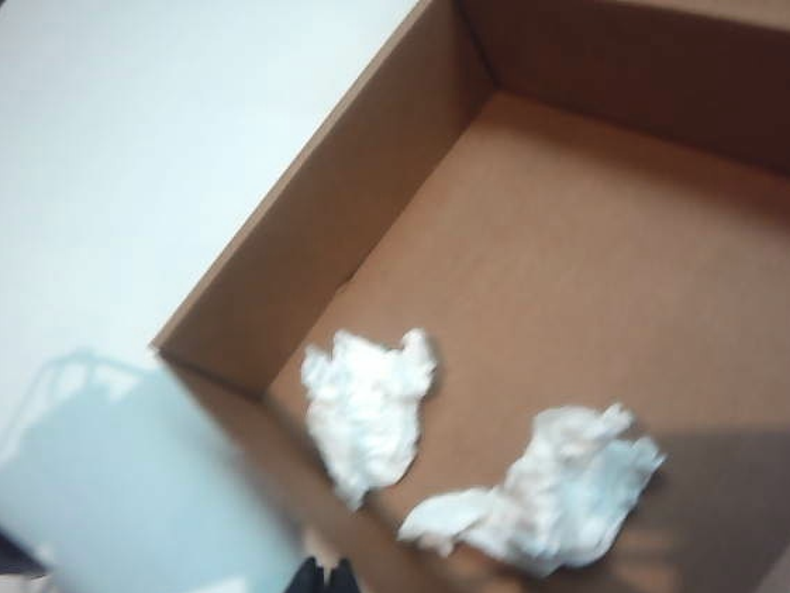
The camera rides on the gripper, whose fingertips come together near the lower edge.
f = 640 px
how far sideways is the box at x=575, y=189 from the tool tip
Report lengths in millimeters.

Estimate: 78 millimeters right.

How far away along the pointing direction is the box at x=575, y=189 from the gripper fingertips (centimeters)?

The box at x=575, y=189 is 18.3 centimeters ahead.

